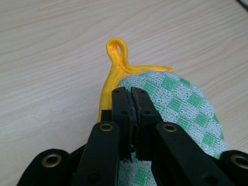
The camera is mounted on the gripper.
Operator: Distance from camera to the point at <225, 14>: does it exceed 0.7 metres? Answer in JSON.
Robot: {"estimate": false}
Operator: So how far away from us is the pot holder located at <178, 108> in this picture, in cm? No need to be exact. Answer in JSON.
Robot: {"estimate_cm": 14}
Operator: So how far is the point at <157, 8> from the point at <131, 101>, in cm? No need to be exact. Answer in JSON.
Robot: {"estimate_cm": 22}
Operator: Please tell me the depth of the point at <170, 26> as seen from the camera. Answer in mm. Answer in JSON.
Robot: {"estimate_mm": 253}
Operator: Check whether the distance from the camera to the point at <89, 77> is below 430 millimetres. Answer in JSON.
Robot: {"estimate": true}
